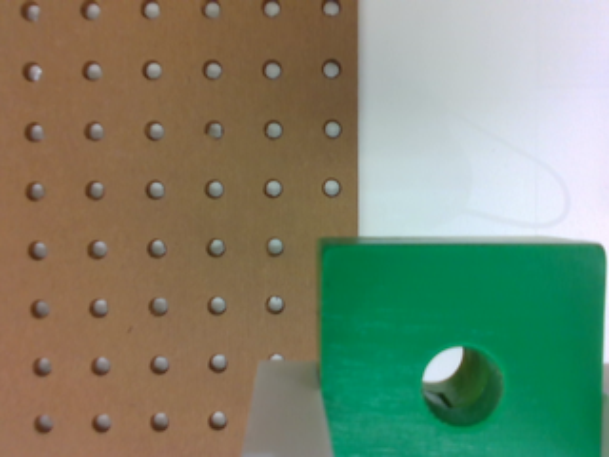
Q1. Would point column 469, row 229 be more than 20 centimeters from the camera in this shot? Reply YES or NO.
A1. YES.

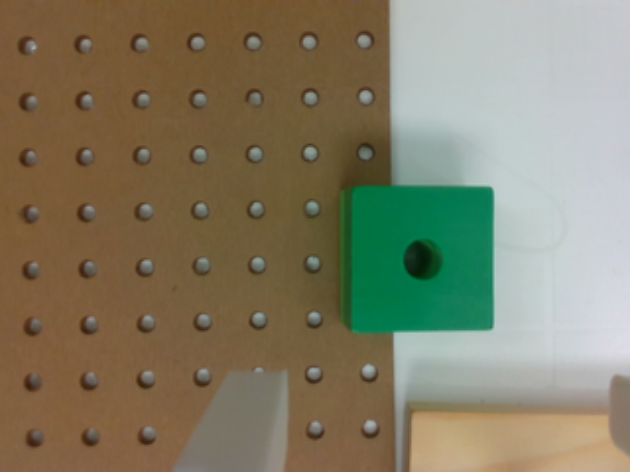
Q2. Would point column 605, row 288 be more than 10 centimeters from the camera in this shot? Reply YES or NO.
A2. YES.

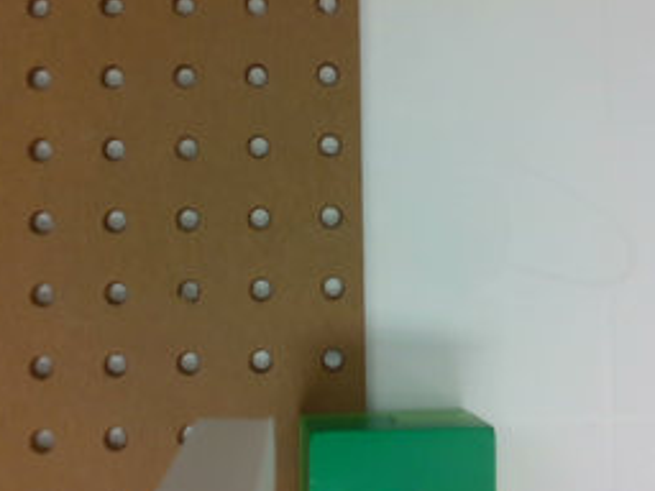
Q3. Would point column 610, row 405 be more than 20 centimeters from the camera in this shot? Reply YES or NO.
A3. YES.

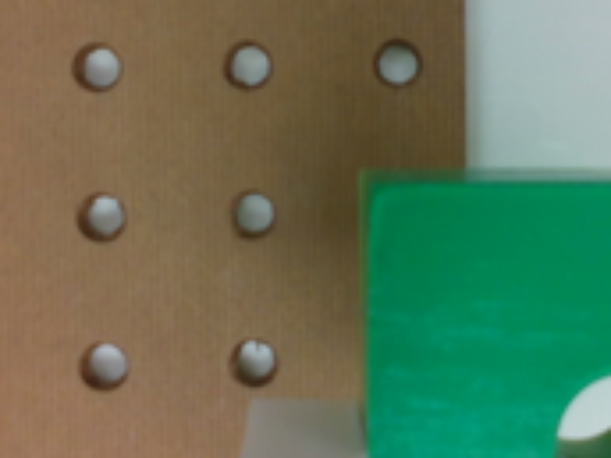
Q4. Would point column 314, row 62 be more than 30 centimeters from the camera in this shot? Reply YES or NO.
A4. NO.

